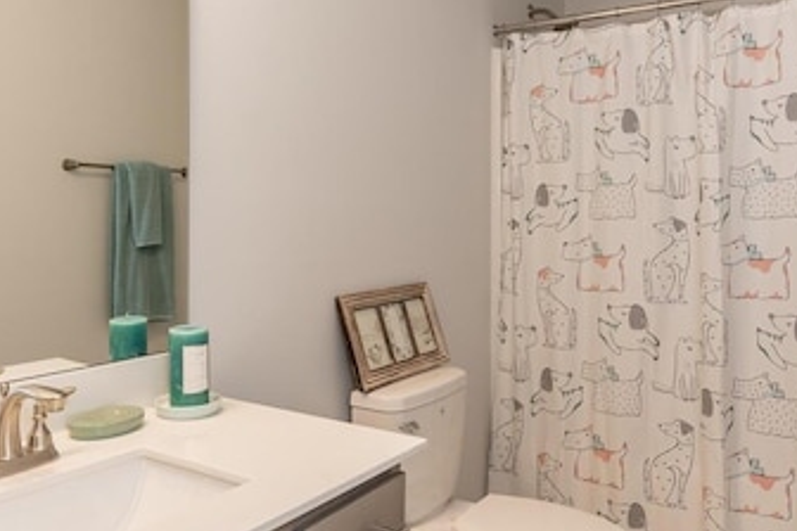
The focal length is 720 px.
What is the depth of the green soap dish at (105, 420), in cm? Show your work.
Endpoints: (66, 429), (144, 415)
Actual size: about 14.0 cm
Size in pixels = sqrt((144 - 66)^2 + (429 - 415)^2) = 79 px
Distance from the camera = focal length * actual size / size in pixels = 720 * 14.0 / 79 = 127.6 cm
